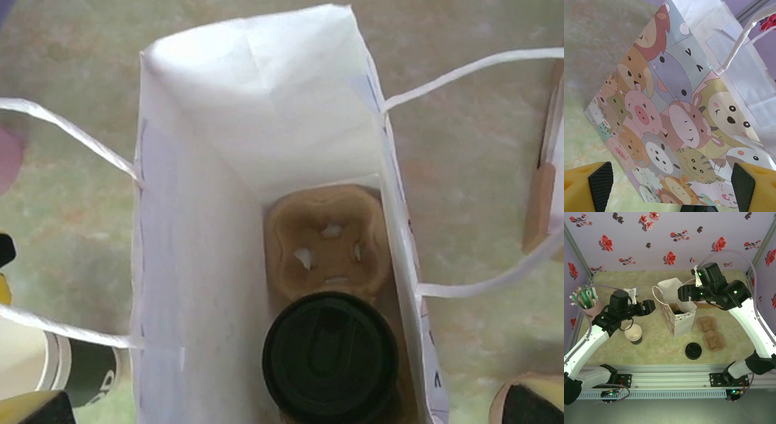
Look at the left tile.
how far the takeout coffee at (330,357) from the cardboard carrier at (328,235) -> Around 0.167 m.
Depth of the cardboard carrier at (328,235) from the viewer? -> Around 0.463 m.
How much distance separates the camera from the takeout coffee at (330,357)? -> Around 0.312 m.
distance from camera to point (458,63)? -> Around 0.501 m.
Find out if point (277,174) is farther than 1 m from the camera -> No.
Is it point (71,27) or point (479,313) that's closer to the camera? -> Point (479,313).
